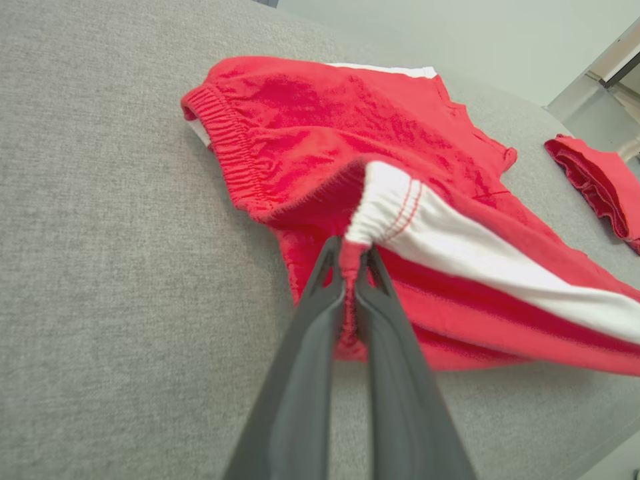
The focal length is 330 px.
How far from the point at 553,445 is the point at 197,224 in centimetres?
25.4

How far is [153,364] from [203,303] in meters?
0.03

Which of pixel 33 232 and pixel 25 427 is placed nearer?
pixel 25 427

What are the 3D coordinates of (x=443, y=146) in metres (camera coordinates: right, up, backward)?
(0.096, 0.073, -0.244)

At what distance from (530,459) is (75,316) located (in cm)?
25.1

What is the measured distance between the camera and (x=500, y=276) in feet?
0.36

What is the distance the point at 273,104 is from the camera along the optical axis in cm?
19.4

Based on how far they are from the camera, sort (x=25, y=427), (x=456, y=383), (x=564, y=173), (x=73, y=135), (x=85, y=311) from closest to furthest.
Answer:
(x=25, y=427) → (x=85, y=311) → (x=73, y=135) → (x=456, y=383) → (x=564, y=173)

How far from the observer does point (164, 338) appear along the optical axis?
0.14m

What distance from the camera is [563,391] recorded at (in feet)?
0.72

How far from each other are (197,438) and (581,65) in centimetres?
133.5

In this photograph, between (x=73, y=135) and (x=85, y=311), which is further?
(x=73, y=135)

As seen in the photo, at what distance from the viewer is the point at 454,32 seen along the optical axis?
29.08 inches

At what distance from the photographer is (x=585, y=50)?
2.878ft

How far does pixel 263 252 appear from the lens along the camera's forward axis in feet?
0.56

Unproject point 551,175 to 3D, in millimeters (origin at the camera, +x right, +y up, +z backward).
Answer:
(283, 80, -377)

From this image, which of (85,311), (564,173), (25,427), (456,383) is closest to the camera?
(25,427)

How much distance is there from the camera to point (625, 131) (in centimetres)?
269.1

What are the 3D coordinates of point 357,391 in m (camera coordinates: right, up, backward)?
(0.018, -0.072, -0.155)

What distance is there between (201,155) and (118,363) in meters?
0.11

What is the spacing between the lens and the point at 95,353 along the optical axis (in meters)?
0.13

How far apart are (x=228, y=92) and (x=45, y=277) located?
12.3 cm

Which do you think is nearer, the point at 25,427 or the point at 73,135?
the point at 25,427
